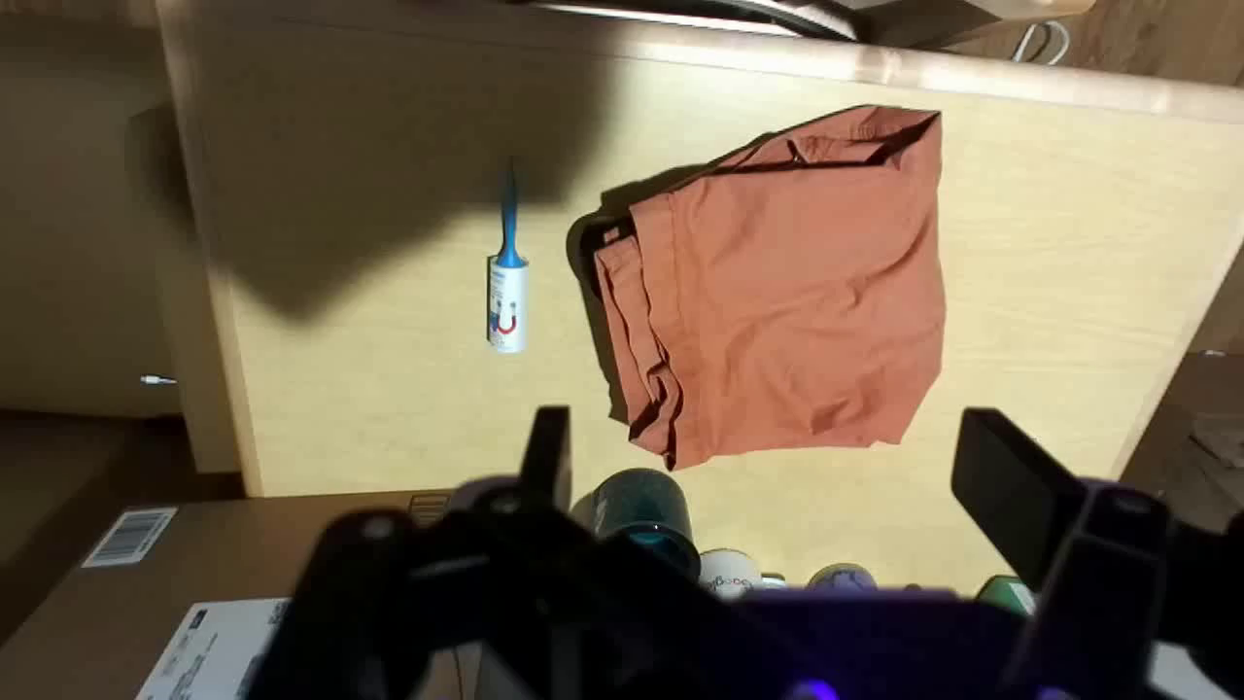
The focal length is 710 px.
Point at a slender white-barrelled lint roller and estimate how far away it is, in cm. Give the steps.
Position in the image: (508, 291)
Edges: (507, 169), (507, 353)
Size in the image = 353 - 169 = 184 px
Physical size ≈ 16.3 cm
Distance = focal length × physical size / size in the image = 710 × 16.3 / 184 = 62.9 cm
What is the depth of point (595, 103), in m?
0.55
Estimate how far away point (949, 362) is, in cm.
68.2
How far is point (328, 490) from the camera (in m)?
0.72
